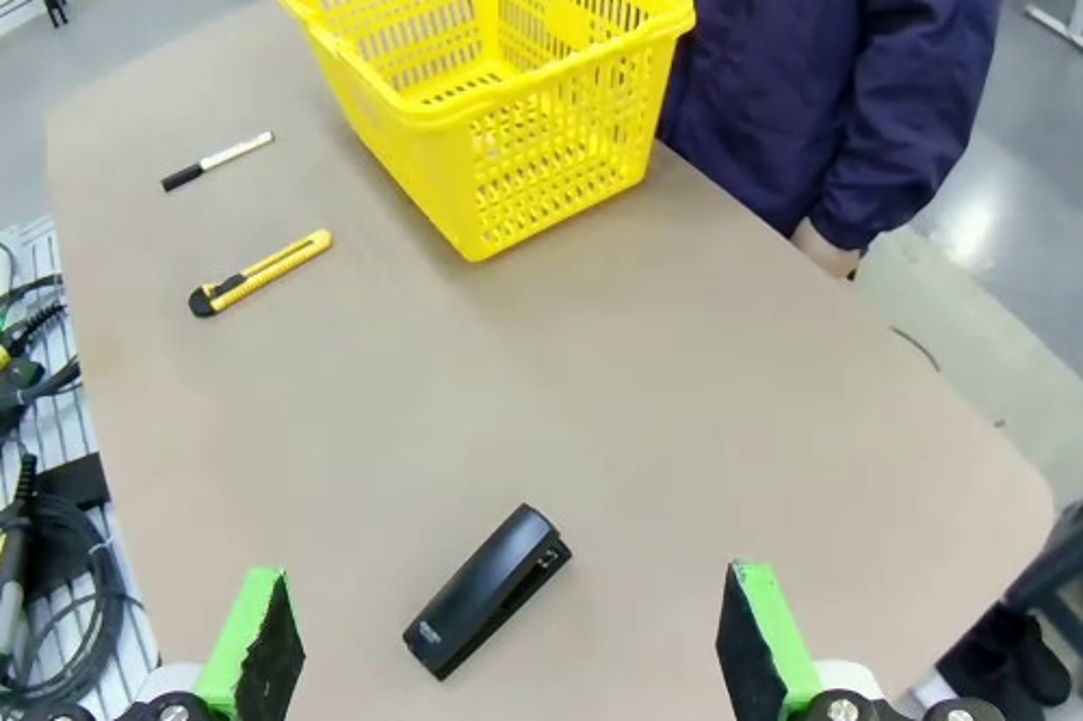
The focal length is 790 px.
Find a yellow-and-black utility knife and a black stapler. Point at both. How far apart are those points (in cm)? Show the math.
Yellow-and-black utility knife: at (263, 269), depth ≈ 69.3 cm
Black stapler: at (488, 587), depth ≈ 44.6 cm
Gap in the image plane ≈ 29.5 cm
Depth gap = 69.3 - 44.6 = 24.7 cm
Straight-line distance = √(gap in the image plane² + depth gap²) = √(29.5² + 24.7²) = 38.5 cm
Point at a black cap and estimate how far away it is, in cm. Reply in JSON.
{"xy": [183, 178], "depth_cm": 81.4}
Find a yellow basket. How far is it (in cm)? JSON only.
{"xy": [488, 61], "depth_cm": 85.7}
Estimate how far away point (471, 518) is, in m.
0.53
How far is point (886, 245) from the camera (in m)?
1.83
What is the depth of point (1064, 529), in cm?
127.1
